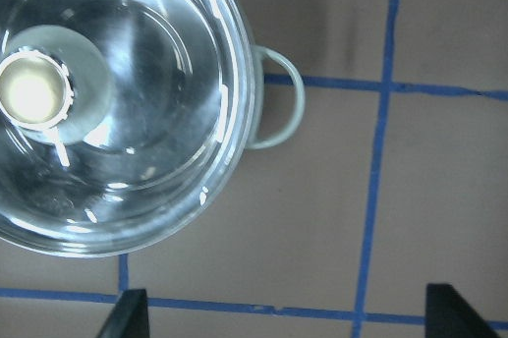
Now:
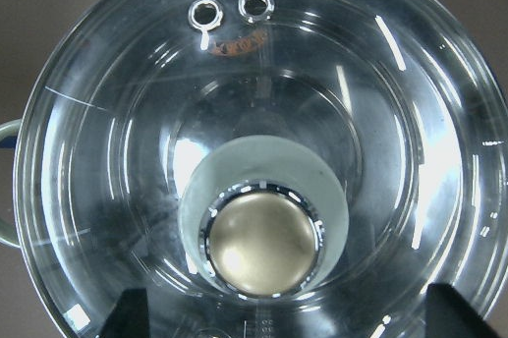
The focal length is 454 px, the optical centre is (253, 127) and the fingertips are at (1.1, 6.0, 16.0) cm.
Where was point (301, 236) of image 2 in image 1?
[54, 85]
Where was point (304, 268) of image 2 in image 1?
[55, 107]
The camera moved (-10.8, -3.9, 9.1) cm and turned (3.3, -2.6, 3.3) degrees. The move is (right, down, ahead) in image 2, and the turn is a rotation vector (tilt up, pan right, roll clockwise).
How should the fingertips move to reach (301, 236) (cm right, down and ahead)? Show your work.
In image 1: (54, 85)
Lens distortion: small
With the camera's turn undone = (54, 85) rotated by (-3.3, 2.6, -3.3) degrees = (77, 122)
Parallax in x = 77 - 301 = -224 px
Pixels from centre = 77 - 253 = -176 px
Depth = (focal length · move right - pixels from centre · move ahead) / parallax = (454 · (-10.8) - (-176) · 9.1) / (-224) = (-4903.2 - (-1601.6)) / (-224) = -3301.6 / (-224) = 14.7 cm
Right of the camera = (x - centre x) · depth / focal length = (301 - 253) · 14.7 / 454 = 1.6 cm
Down from the camera = (y - centre y) · depth / focal length = (236 - 127) · 14.7 / 454 = 3.5 cm
Offset = (right, down, depth) - fingertips = (1.6, 3.5, 14.7) - (1.1, 6.0, 16.0) = (0.5, -2.5, -1.3) cm
Between the fingers? no
